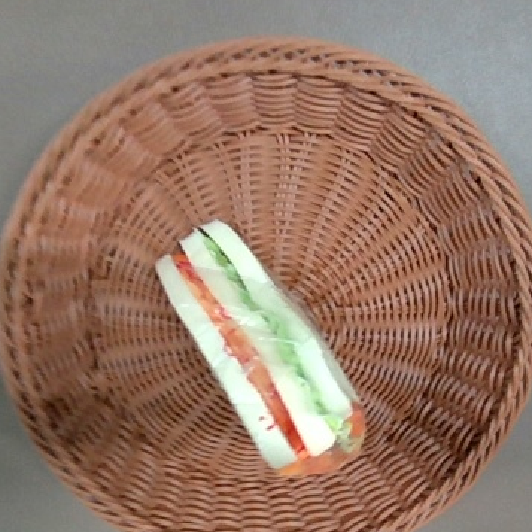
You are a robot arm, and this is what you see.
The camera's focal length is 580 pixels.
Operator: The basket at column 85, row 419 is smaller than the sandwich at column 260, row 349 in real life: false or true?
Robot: False
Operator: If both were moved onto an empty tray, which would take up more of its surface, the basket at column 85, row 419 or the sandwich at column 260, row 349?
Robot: The basket
